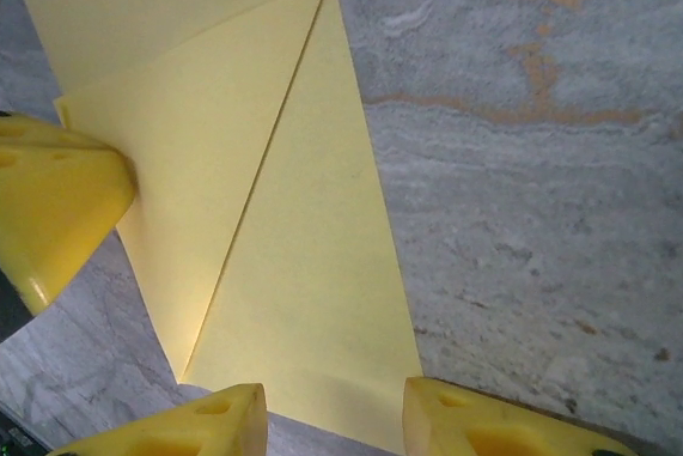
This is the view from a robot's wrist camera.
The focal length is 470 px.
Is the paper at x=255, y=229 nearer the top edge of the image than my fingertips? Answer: yes
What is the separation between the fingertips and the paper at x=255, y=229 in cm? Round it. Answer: 4 cm
